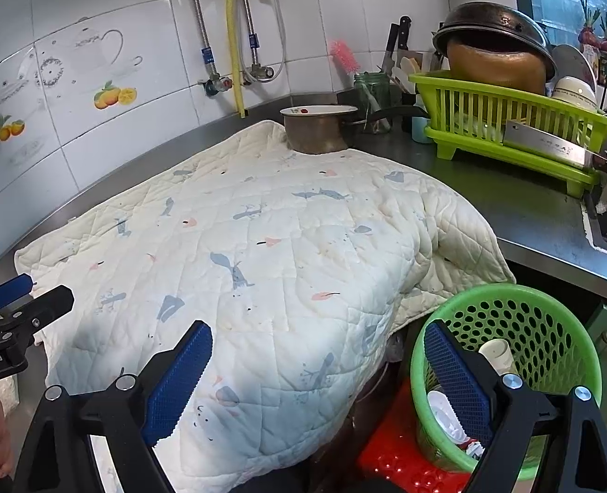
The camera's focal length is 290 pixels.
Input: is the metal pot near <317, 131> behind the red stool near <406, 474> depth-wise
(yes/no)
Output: Yes.
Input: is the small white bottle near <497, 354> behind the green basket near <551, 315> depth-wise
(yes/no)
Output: Yes.
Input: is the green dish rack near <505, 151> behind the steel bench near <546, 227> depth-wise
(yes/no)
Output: Yes.
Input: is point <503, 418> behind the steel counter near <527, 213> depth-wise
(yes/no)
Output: No.
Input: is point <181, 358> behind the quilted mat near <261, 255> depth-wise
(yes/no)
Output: No.
